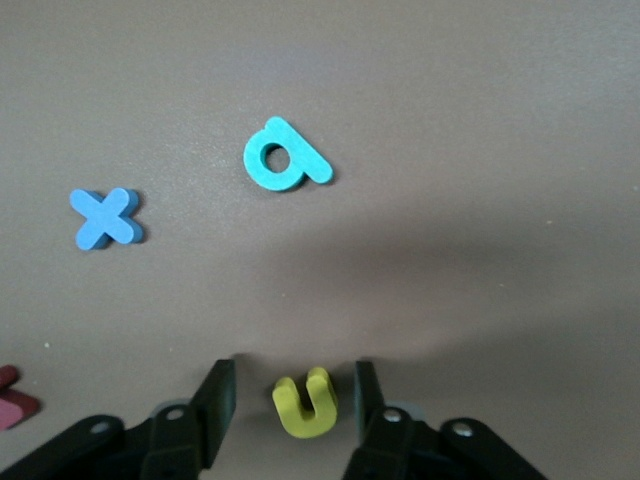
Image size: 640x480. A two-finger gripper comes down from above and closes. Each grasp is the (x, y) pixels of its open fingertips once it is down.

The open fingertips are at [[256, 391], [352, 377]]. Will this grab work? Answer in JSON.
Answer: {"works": true}

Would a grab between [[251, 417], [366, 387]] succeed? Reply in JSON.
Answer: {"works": true}

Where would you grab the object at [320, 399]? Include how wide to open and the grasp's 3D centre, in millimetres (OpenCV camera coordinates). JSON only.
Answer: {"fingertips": [[256, 415], [361, 387]], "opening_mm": 46, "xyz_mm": [-6, 66, 159]}

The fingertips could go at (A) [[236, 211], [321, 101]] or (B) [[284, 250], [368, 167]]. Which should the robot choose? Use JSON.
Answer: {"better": "A", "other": "slips"}

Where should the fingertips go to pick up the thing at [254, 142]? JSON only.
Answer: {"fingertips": [[244, 206], [329, 125]]}

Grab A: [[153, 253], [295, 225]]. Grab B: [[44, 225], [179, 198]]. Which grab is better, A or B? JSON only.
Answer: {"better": "B", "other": "misses"}

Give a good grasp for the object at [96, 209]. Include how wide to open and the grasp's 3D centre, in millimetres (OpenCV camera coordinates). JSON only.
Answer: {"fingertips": [[57, 223], [165, 209]], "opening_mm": 47, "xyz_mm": [-87, -10, 159]}

